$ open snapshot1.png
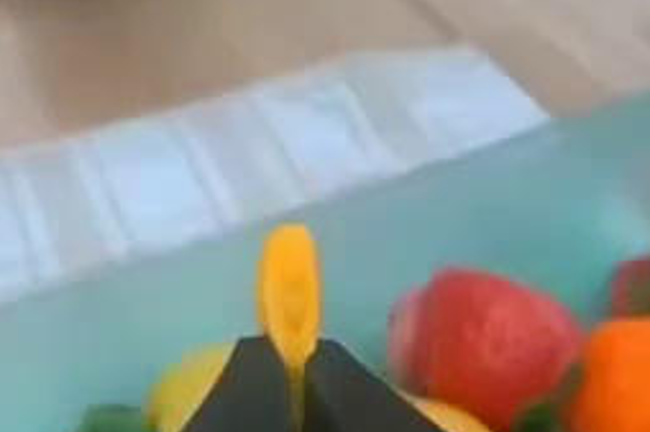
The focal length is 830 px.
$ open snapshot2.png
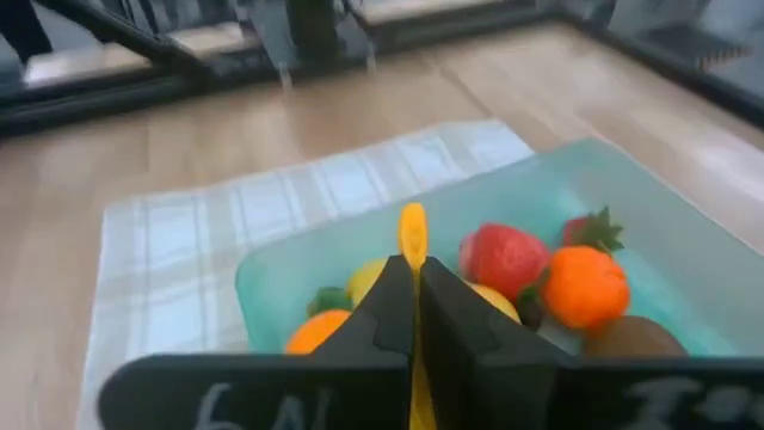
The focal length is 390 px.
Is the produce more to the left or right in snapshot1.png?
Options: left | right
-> right
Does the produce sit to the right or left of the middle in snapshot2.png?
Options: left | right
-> right
